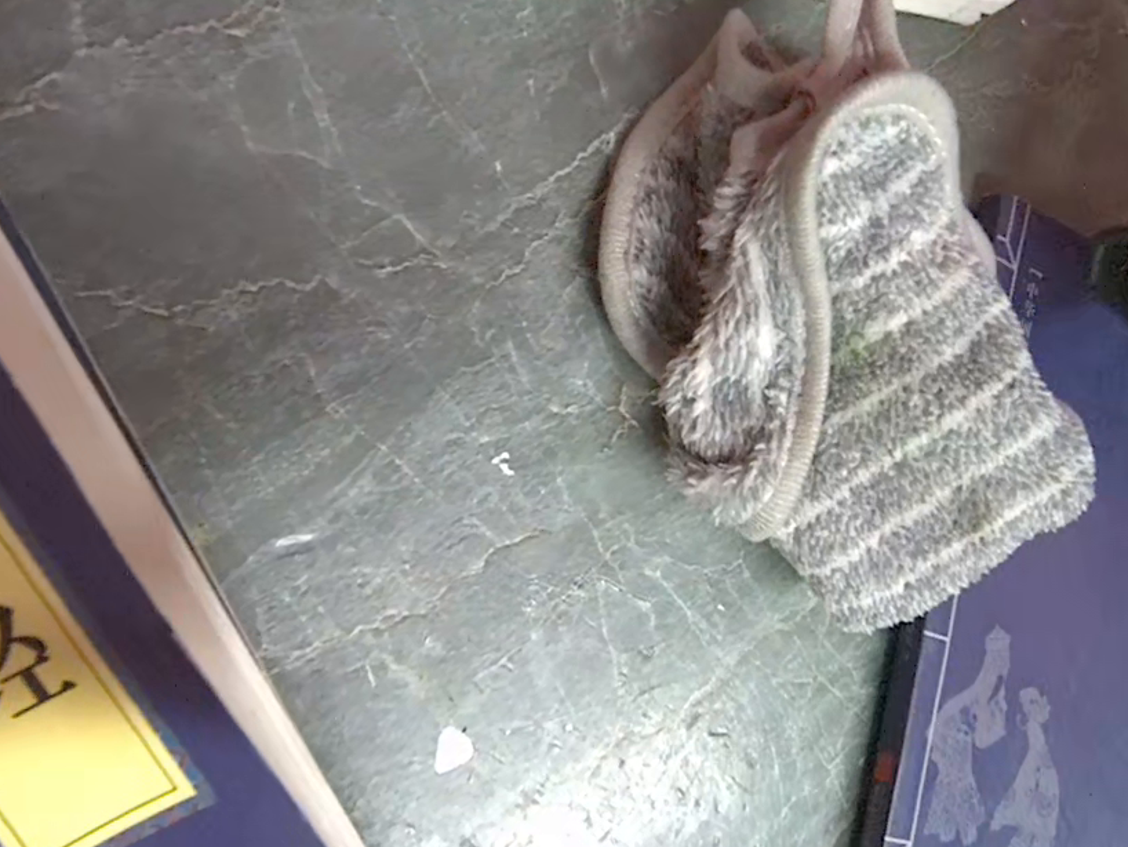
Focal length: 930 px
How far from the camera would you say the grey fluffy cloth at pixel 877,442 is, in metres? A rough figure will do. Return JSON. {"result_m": 0.20}
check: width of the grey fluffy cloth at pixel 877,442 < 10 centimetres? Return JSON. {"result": true}
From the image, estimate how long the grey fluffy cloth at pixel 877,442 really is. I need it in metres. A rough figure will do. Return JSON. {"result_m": 0.13}
